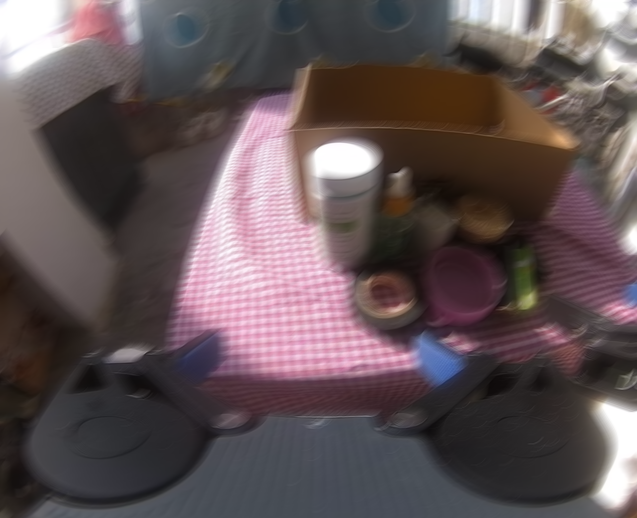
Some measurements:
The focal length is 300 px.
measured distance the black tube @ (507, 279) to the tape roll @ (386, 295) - 4.4 inches
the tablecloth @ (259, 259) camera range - 11.0 inches
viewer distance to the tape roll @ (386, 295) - 9.6 inches
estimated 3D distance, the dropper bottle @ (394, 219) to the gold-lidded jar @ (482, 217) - 3.6 inches
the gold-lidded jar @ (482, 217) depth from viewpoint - 9.5 inches
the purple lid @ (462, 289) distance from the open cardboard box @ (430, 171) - 4.3 inches
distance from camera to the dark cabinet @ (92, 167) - 32.5 inches
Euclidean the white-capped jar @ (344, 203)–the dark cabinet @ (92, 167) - 43.1 inches
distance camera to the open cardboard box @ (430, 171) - 10.0 inches
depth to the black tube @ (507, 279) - 8.9 inches
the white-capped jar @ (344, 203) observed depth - 8.2 inches
